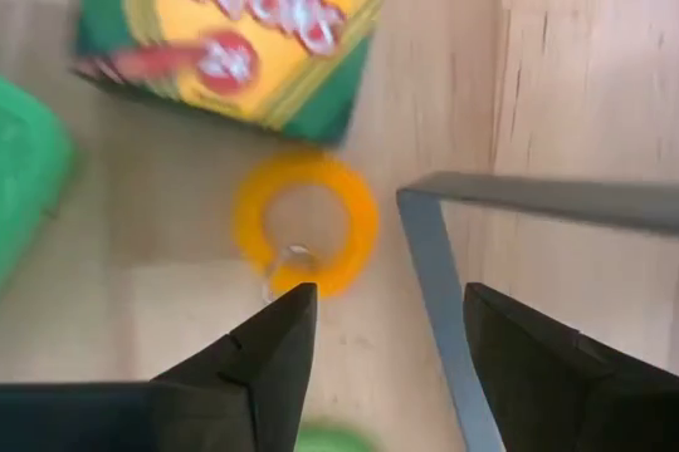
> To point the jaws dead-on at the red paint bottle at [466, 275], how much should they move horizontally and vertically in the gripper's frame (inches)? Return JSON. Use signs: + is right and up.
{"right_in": null, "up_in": null}
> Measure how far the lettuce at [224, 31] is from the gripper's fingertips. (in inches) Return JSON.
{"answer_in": null}
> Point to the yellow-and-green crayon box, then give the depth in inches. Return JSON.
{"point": [229, 50], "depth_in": 4.0}
